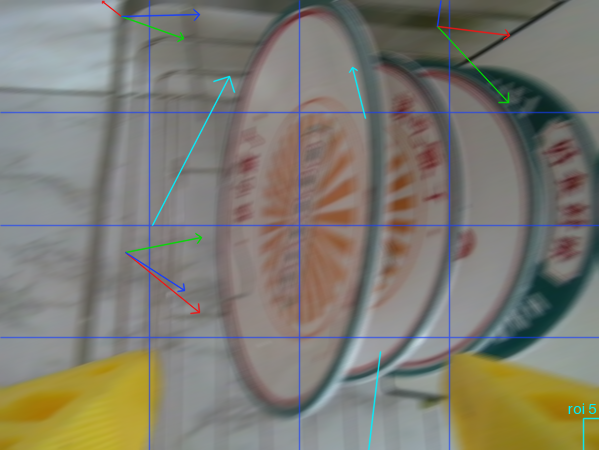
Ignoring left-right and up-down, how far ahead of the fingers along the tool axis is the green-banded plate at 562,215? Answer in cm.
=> I'd say 9.2 centimetres.
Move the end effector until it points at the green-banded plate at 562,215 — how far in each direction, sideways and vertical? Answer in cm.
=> Roughly 12.4 centimetres to the right and 0.4 centimetres up.
